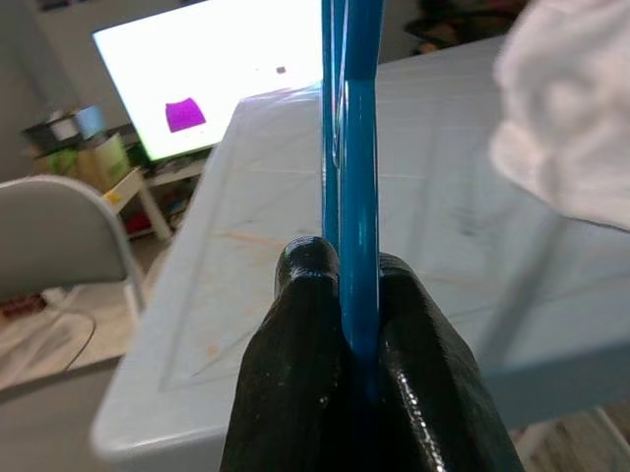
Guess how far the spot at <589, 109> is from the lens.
around 235 millimeters
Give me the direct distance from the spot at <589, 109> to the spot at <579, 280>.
around 112 millimeters
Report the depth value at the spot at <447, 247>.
around 234 millimeters
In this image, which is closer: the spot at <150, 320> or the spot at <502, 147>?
the spot at <150, 320>
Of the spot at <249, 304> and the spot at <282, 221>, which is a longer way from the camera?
the spot at <282, 221>
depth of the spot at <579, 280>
around 189 millimeters
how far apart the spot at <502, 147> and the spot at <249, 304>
around 220 millimeters
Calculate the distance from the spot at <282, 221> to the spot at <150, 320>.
around 120 millimeters
